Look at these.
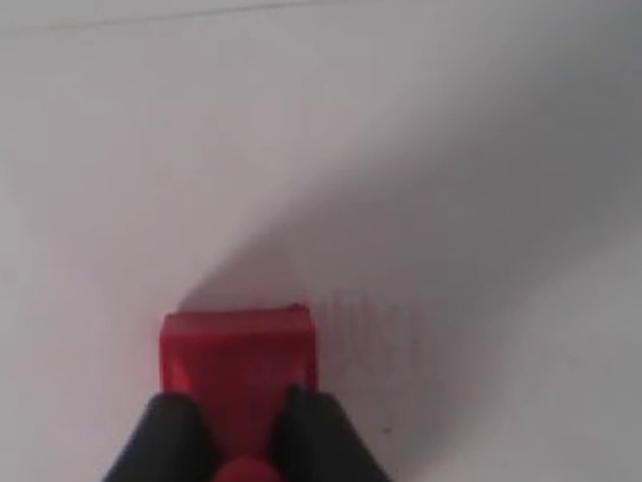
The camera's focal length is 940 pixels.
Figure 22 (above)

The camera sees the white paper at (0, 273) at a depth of 0.123 m.
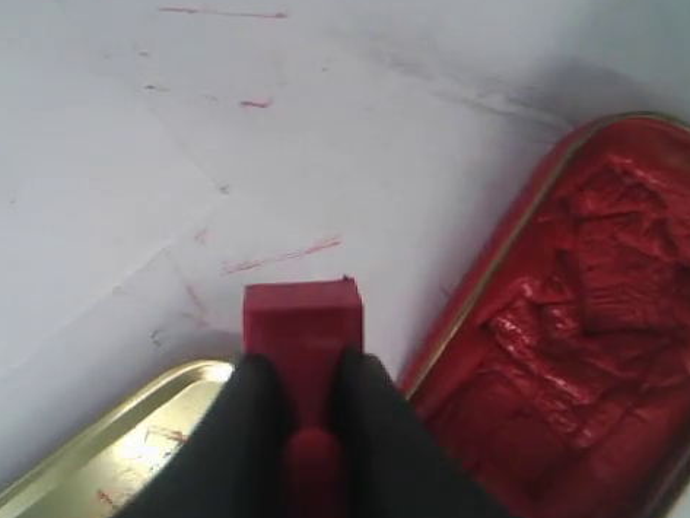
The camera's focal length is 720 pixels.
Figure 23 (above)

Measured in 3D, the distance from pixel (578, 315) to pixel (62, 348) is 0.161 m.
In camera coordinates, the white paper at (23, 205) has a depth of 0.220 m.
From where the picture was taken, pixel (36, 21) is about 0.213 m away.
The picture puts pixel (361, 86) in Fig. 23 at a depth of 0.221 m.
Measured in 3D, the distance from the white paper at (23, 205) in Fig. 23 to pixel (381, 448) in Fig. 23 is 0.173 m.
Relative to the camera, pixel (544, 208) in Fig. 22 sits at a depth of 0.129 m.
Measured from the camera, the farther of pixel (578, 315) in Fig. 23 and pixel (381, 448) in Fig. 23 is pixel (578, 315) in Fig. 23.
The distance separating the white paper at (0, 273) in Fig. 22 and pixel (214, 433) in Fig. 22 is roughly 0.036 m.
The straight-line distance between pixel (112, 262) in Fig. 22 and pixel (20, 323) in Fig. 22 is 0.015 m.
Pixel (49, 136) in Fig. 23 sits 0.217 m from the camera.
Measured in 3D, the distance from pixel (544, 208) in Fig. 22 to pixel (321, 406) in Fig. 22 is 0.042 m.
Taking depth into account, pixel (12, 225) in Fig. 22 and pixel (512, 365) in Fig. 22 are 0.070 m apart.
